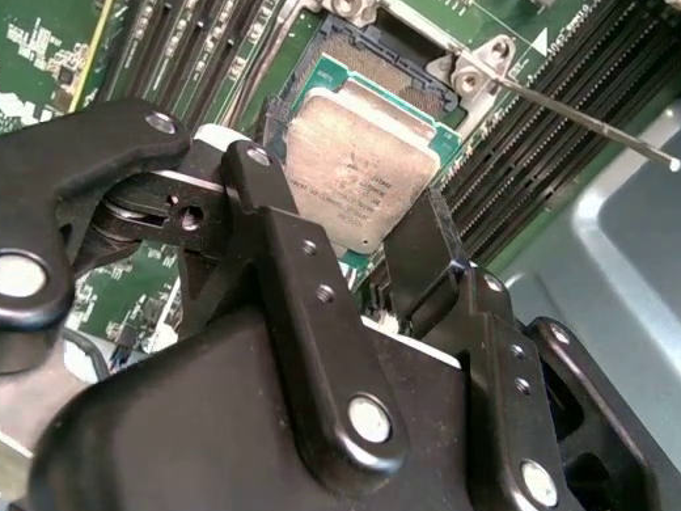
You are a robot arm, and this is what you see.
[request] How far from the camera would you say the cpu at x=362, y=167 is? Tell me briefly.
[reply] In this image, the depth of the cpu at x=362, y=167 is roughly 14.9 cm.
[request] Along the viewing direction, how far away is the thin metal lever rod at x=591, y=121? Tell me briefly.
[reply] The depth of the thin metal lever rod at x=591, y=121 is 13.1 cm.
[request] What's the distance to the spot at x=72, y=170 from the camera position? Tell me briefly.
[reply] Looking through the camera, the spot at x=72, y=170 is about 7.9 cm away.
